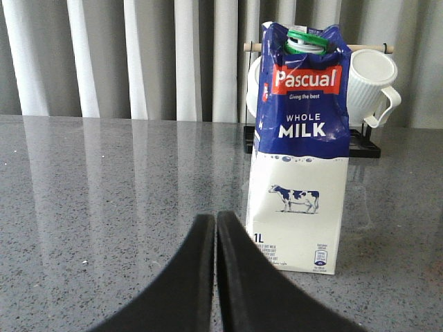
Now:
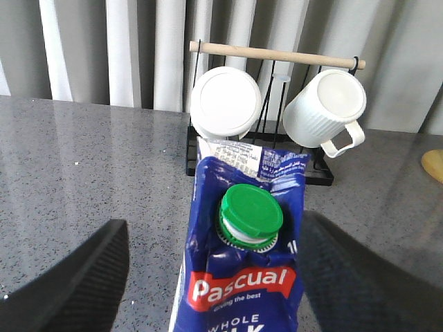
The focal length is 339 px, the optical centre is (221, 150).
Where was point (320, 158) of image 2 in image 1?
[367, 138]
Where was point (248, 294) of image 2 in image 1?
[311, 94]
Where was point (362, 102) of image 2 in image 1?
[394, 70]
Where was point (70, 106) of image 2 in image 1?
[146, 121]
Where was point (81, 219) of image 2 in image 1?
[164, 173]
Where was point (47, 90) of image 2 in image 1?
[127, 114]
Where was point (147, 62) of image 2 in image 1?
[207, 82]
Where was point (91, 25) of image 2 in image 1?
[164, 55]
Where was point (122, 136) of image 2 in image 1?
[190, 135]
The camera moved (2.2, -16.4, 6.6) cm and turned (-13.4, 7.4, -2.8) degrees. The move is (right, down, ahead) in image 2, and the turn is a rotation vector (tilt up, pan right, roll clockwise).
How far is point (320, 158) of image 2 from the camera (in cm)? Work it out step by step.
Match in image 1: (367, 138)
Lens distortion: small
Without the rotation = (367, 138) rotated by (13.4, -7.4, 2.8) degrees = (324, 65)
Parallax in y = 65 - 158 = -93 px
Pixels from centre = 65 - 150 = -85 px
Depth = (focal length * move down - pixels from centre * move ahead) / parallax = (339 * (-16.4) - (-85) * 6.6) / (-93) = (-5559.6 - (-561)) / (-93) = -4998.6 / (-93) = 53.7 cm
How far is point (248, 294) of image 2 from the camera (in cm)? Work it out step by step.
Match in image 1: (311, 94)
Lens distortion: small
Without the rotation = (311, 94) rotated by (13.4, -7.4, 2.8) degrees = (274, 14)
Parallax in y = 14 - 294 = -280 px
Pixels from centre = 14 - 150 = -136 px
Depth = (focal length * move down - pixels from centre * move ahead) / parallax = (339 * (-16.4) - (-136) * 6.6) / (-280) = (-5559.6 - (-897.6)) / (-280) = -4662 / (-280) = 16.6 cm
